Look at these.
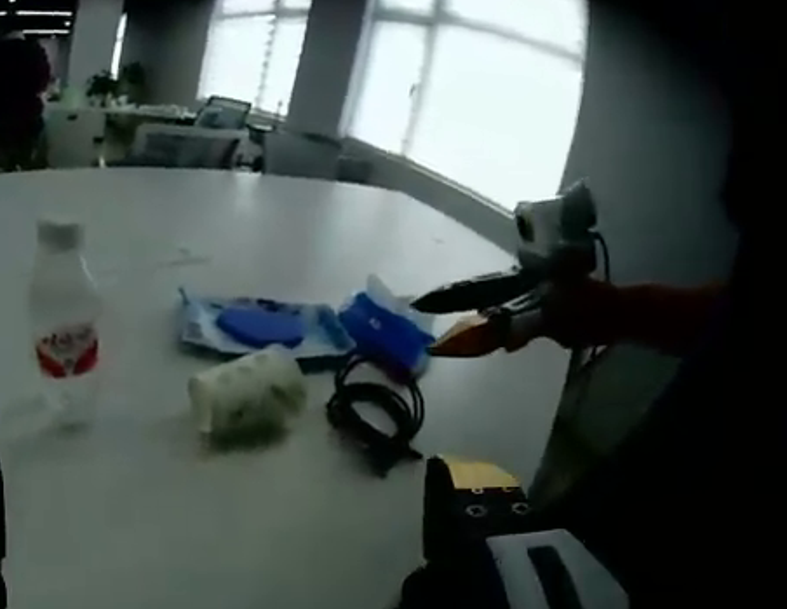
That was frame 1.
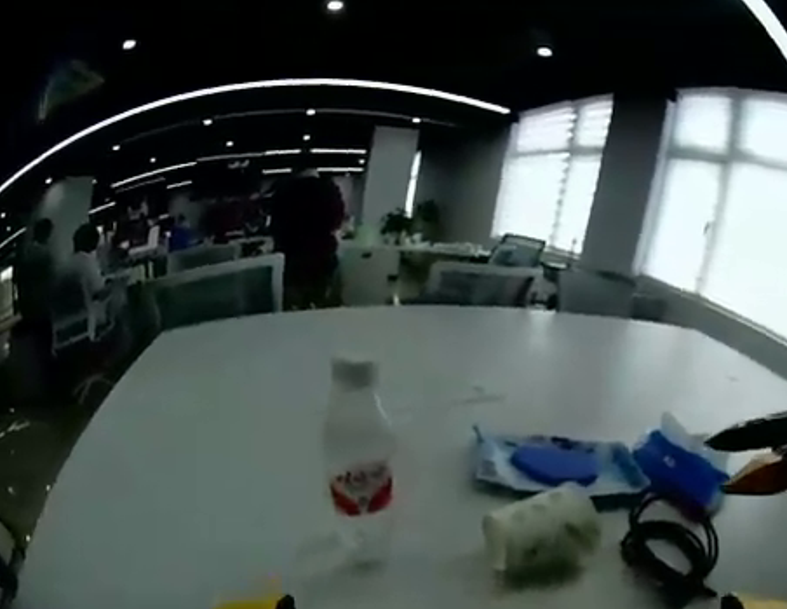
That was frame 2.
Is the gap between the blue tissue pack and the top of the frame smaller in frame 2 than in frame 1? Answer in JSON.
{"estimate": "no"}
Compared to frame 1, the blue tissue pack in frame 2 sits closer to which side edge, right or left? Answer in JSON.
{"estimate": "right"}
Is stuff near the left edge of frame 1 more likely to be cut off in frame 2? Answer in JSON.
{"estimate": "no"}
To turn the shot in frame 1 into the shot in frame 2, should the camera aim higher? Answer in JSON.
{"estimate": "yes"}
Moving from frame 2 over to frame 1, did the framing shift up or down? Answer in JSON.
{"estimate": "down"}
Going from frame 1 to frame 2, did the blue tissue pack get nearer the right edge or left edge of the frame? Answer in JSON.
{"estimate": "right edge"}
